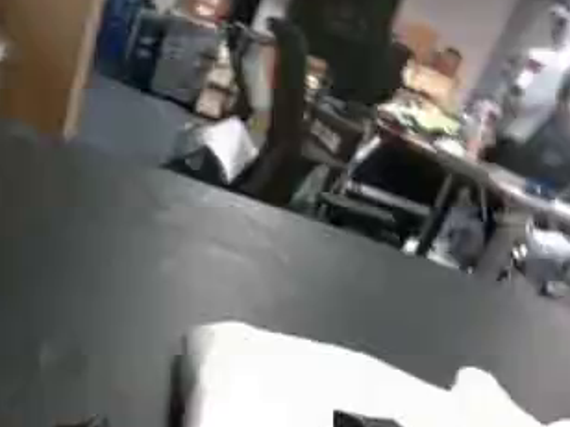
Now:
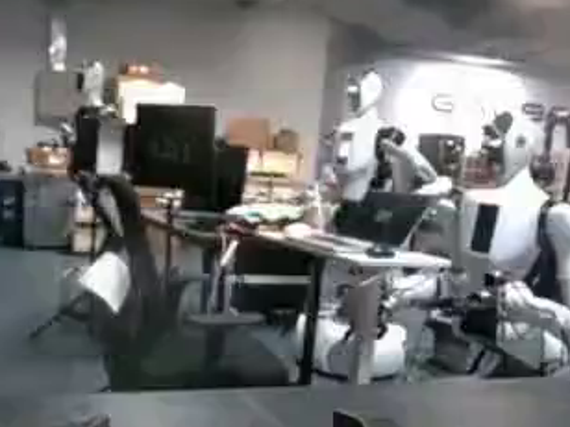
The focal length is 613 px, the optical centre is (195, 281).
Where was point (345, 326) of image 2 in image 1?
[457, 262]
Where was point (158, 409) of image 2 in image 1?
[328, 235]
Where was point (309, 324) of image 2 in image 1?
[423, 249]
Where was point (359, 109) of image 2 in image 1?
[560, 38]
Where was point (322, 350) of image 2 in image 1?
hidden
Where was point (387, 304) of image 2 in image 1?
[516, 253]
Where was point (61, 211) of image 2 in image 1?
[197, 66]
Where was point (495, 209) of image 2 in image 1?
out of view
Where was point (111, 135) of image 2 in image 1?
out of view
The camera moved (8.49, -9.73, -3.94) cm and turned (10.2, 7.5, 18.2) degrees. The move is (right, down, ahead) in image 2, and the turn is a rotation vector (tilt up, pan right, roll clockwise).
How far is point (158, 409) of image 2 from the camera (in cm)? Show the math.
In image 1: (328, 235)
Lens distortion: small
Corrected for the turn = (328, 235) rotated by (-10.2, -7.5, -18.2) degrees = (243, 317)
Shift in y = 317 - 409 = -92 px
Pixels from centre = 317 - 281 = 36 px
Depth = (focal length × move down - pixels from centre × move ahead) / shift = (613 × (-9.73) - 36 × (-3.94)) / (-92) = (-5964.49 - (-141.84)) / (-92) = -5822.65 / (-92) = 63.3 cm
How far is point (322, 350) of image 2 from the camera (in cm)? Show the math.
In image 1: hidden, so can't triangulate
Estimated depth ≈ 312.5 cm
